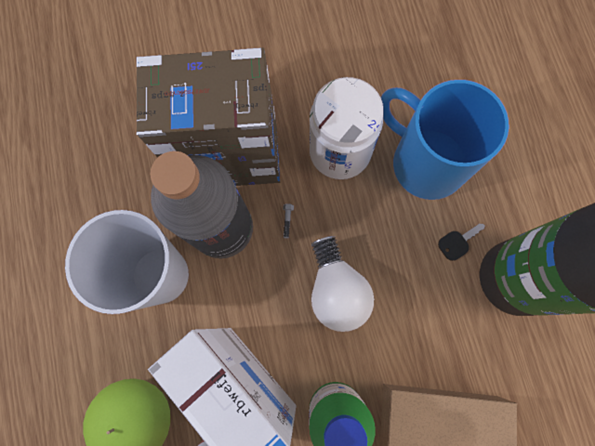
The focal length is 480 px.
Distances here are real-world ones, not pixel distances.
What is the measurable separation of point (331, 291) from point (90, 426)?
0.232 m

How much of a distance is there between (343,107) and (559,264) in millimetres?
206

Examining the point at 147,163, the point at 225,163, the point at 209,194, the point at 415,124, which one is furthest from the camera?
the point at 147,163

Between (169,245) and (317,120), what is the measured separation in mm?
163

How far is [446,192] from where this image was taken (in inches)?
18.87

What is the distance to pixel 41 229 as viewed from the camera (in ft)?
1.657

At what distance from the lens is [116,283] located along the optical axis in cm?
44.9

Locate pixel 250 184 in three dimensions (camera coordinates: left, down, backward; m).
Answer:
(0.049, -0.041, -0.507)

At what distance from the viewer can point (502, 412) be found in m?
0.415

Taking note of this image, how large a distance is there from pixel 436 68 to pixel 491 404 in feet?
1.141

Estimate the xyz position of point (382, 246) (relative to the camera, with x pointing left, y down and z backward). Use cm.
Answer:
(-8.7, 2.4, -49.3)

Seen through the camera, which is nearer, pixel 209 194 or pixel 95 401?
pixel 209 194

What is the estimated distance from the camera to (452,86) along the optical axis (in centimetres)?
41.8

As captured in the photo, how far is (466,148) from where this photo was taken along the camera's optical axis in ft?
1.629

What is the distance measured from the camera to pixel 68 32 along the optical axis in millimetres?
552

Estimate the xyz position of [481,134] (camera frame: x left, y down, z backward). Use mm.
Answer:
(-173, -84, -455)

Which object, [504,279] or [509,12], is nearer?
[504,279]

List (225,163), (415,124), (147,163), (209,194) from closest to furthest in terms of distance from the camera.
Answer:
(209,194) < (415,124) < (225,163) < (147,163)

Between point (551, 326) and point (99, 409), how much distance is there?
0.424 meters

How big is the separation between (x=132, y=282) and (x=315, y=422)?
0.759ft

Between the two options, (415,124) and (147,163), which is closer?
(415,124)

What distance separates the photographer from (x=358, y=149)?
1.394 feet

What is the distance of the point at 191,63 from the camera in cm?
37.3
